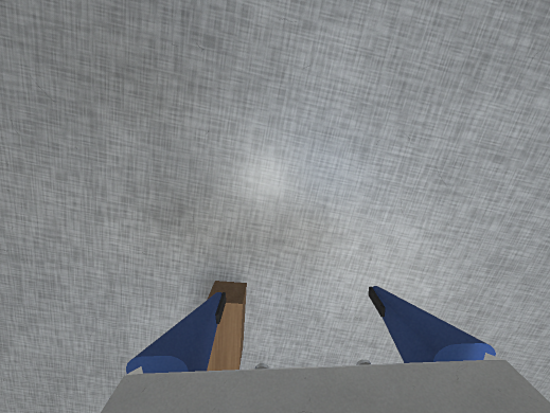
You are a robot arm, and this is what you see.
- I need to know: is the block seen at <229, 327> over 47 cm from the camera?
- no
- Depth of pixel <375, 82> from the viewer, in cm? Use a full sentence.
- By my estimate, pixel <375, 82> is 18.2 cm from the camera.
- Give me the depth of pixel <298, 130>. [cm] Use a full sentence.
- Pixel <298, 130> has a depth from the camera of 19.0 cm.
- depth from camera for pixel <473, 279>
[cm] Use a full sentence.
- The camera is separated from pixel <473, 279> by 22.0 cm.
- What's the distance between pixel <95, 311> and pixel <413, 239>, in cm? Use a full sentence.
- Measured point to point, pixel <95, 311> and pixel <413, 239> are 29.3 cm apart.
